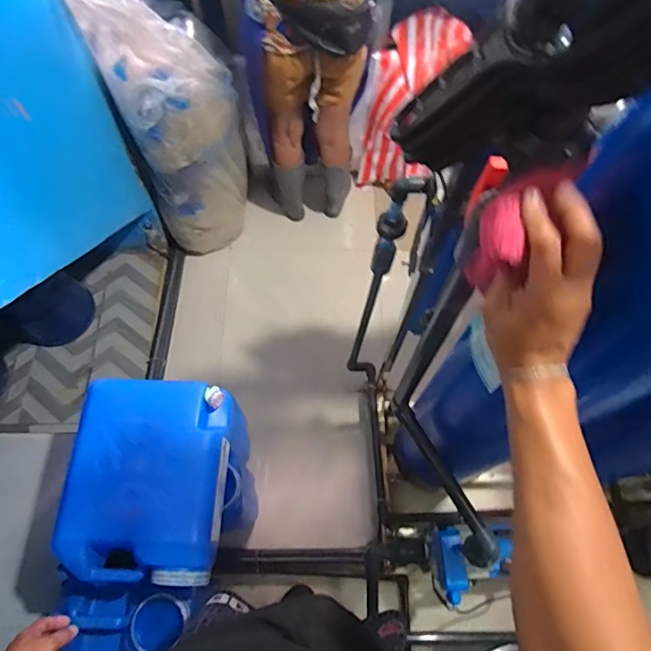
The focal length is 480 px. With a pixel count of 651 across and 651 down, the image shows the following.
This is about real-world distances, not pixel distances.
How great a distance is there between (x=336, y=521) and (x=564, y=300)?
1.284 metres

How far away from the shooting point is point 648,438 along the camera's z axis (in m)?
1.007

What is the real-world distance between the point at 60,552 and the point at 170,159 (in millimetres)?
1042

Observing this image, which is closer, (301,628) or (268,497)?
(301,628)

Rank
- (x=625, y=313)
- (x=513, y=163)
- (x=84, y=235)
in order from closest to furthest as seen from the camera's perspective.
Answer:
1. (x=513, y=163)
2. (x=625, y=313)
3. (x=84, y=235)

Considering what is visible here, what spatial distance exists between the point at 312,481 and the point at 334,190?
3.412 feet

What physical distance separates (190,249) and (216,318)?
27.3 centimetres

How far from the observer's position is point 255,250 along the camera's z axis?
1907mm

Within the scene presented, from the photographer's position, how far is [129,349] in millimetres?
1732

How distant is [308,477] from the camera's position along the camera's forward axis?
157.6cm

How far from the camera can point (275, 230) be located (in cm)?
191.1

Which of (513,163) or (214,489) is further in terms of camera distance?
(214,489)

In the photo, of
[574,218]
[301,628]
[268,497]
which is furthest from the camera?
[268,497]

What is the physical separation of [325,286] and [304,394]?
0.440 meters

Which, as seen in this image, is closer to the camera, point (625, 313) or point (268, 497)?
point (625, 313)

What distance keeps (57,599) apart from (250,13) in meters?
1.405

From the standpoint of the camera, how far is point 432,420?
113.2cm

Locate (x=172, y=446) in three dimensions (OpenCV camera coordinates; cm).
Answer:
(-31.8, 25.1, 100.8)

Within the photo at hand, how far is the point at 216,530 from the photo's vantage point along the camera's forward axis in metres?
1.015

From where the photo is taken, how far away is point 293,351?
1.738 m

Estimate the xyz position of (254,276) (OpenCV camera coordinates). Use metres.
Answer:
(-0.276, -0.191, 1.894)

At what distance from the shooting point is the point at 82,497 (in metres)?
0.952

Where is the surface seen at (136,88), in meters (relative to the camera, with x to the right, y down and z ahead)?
(-0.481, -0.603, 1.230)
